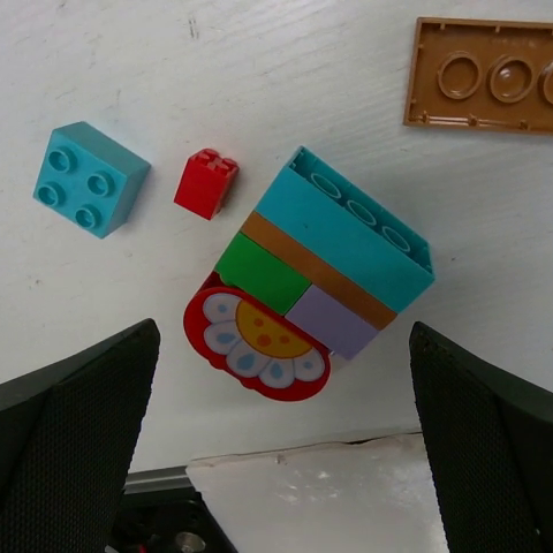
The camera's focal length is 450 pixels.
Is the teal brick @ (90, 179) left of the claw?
yes
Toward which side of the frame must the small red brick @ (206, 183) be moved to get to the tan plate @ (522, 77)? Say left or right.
right
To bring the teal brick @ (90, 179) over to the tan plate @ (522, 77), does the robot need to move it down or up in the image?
up
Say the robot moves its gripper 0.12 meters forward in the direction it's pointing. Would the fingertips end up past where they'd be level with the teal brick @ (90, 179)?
yes
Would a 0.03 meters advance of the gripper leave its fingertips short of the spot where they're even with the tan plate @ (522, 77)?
yes
